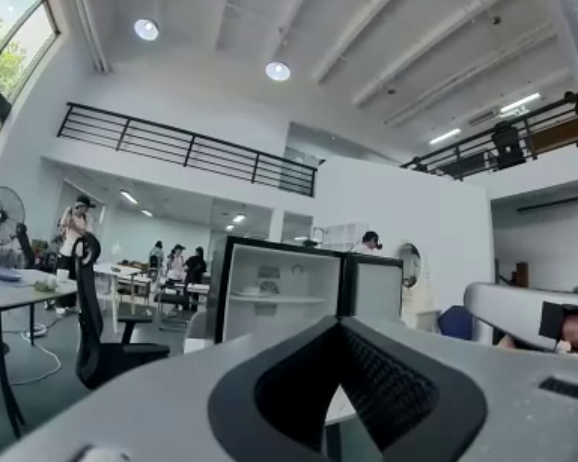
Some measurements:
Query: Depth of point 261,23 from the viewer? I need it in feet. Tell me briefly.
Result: About 12.3 ft from the camera.
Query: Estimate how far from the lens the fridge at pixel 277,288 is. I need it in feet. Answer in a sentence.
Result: I'd say 3.0 ft.
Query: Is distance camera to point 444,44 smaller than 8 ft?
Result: no
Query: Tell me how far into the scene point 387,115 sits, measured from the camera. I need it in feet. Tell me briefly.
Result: About 19.2 ft.
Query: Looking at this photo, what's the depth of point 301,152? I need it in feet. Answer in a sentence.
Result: The depth is 18.6 ft.
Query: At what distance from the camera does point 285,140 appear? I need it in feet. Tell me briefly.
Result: Around 17.2 ft.
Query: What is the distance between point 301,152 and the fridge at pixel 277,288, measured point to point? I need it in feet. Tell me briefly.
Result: approx 17.3 ft
